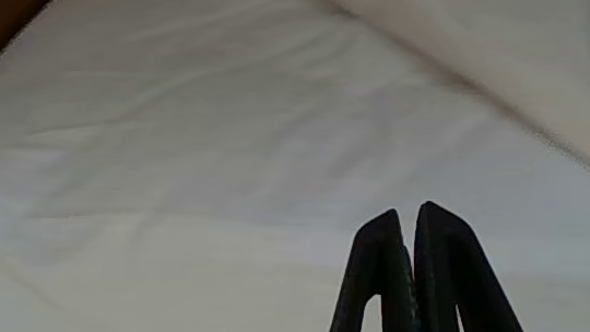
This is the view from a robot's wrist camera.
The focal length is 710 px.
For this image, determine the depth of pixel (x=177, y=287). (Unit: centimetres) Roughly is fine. 54
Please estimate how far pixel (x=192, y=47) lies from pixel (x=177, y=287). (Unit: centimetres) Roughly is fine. 24
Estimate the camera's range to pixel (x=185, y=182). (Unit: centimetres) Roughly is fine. 54
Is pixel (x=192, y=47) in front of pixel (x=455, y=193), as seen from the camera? no
